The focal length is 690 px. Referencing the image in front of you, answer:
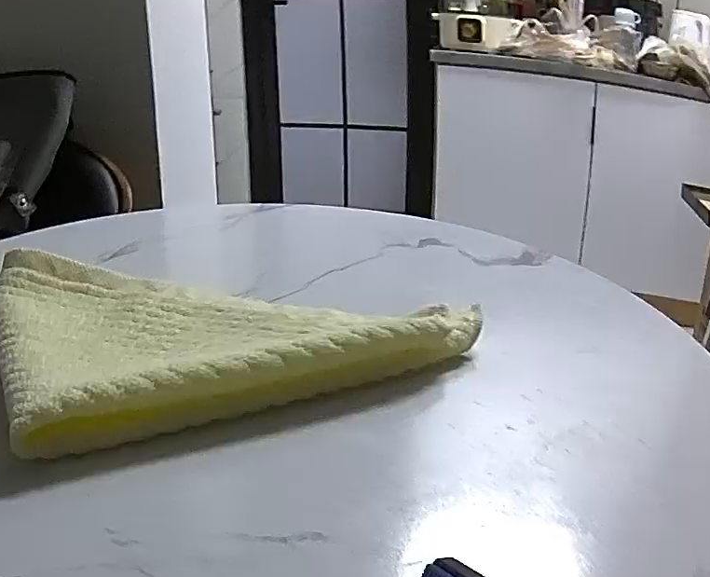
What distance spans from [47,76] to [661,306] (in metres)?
1.963

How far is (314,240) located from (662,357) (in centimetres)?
26.6

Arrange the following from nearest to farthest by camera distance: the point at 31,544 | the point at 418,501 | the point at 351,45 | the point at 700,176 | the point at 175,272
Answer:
the point at 31,544 → the point at 418,501 → the point at 175,272 → the point at 700,176 → the point at 351,45

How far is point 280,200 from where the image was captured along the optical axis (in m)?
2.821

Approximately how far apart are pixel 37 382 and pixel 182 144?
82.8cm

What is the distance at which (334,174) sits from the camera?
2.744 meters

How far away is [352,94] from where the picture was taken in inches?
102.38

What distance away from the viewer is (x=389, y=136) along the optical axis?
104.04 inches

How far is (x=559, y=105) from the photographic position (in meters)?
1.974

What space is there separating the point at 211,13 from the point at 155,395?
97.43 inches

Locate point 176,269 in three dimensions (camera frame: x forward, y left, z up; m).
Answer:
(0.454, 0.119, 0.014)

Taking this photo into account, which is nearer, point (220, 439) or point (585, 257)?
point (220, 439)

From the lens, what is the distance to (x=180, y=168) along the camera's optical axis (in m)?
1.040

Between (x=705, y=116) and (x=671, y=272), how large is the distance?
51.6 cm

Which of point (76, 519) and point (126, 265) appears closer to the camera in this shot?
point (76, 519)

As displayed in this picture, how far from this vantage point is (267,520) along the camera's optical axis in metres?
0.225

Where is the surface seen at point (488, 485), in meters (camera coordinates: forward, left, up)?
(0.252, -0.053, -0.072)

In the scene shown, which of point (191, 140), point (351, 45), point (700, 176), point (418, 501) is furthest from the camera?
point (351, 45)

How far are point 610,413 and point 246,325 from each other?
182 mm

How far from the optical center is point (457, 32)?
2004 mm

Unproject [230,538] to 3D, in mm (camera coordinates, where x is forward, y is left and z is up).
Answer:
(216, 40, -82)

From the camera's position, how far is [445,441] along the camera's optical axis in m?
0.278

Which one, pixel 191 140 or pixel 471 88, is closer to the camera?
pixel 191 140
